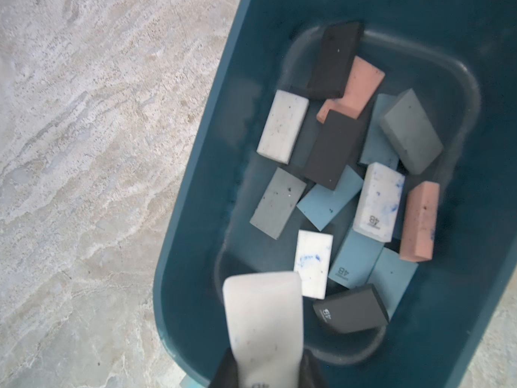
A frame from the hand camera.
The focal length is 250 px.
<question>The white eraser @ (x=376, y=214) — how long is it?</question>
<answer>1.8 inches</answer>
